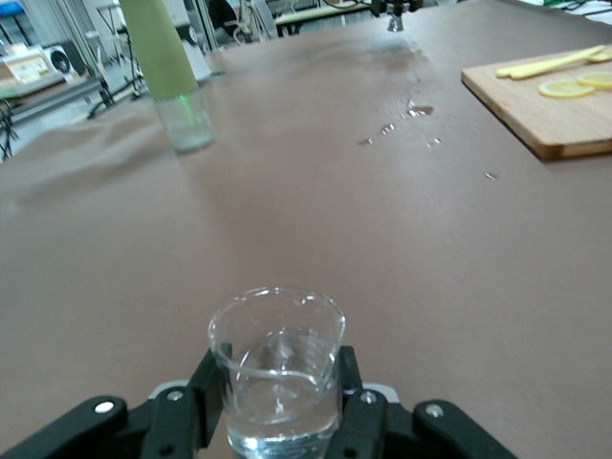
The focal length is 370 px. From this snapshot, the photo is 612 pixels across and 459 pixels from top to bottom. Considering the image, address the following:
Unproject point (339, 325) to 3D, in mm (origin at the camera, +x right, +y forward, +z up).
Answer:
(18, 214, -55)

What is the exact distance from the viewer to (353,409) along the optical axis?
0.11m

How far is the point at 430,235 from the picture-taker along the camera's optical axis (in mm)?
298

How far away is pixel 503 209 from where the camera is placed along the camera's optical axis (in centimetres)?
30.8

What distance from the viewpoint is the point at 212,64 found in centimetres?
129.2

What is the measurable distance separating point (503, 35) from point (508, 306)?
850 millimetres

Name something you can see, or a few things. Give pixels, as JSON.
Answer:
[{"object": "beaker", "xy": [277, 368]}]

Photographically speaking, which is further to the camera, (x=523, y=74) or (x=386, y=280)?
(x=523, y=74)

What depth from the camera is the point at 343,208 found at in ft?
1.17

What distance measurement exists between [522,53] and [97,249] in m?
0.78

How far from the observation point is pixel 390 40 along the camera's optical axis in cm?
104.3

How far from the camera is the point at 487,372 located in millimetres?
194

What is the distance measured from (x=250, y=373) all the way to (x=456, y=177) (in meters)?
0.30

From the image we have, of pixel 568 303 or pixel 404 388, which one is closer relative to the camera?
pixel 404 388

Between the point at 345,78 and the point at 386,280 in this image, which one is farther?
the point at 345,78

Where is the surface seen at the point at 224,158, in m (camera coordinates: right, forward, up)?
(-0.120, 0.529, 0.104)

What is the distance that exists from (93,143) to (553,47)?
905mm

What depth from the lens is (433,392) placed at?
0.19 meters
